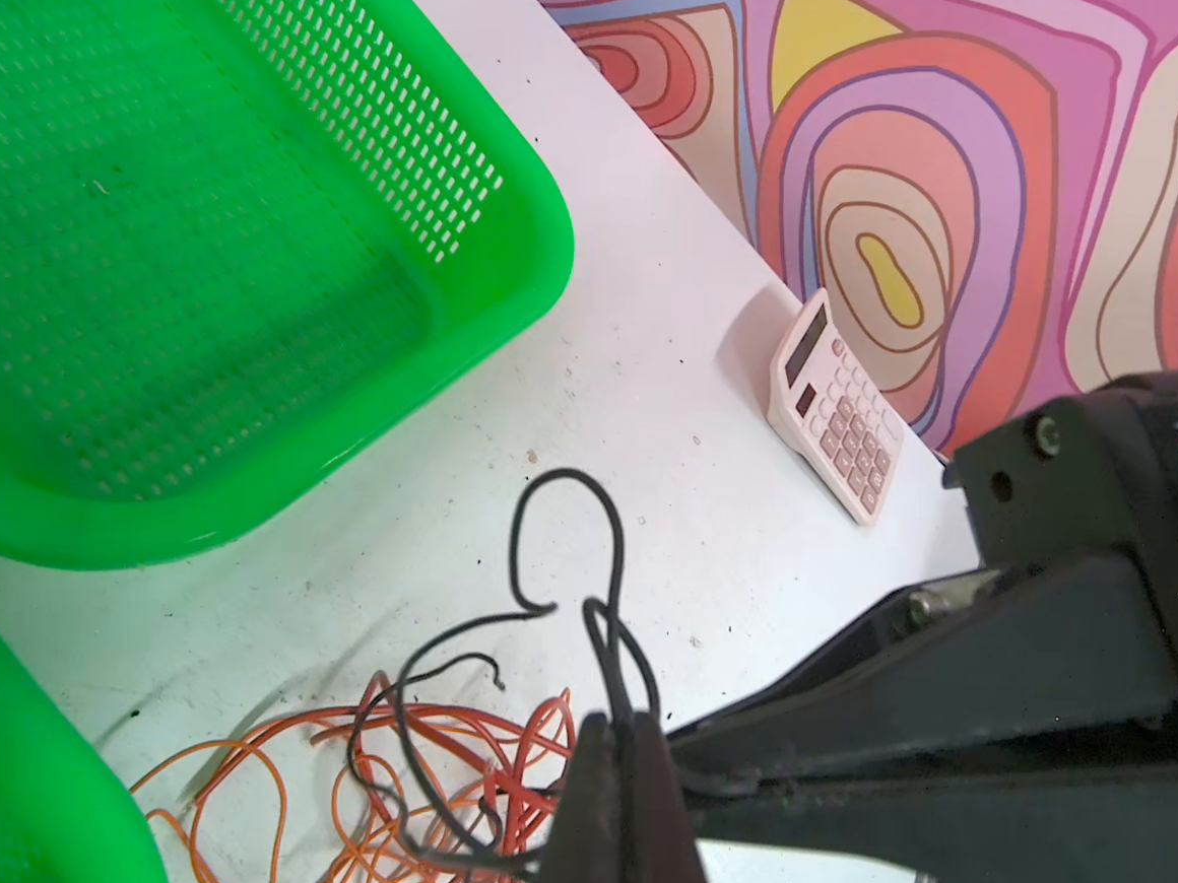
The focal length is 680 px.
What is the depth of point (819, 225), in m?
0.635
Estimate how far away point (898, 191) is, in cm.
58.2
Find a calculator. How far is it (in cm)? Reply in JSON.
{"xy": [833, 417], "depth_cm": 51.8}
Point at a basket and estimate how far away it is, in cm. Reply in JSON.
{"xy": [68, 142], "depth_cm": 32.5}
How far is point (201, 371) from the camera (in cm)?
31.1
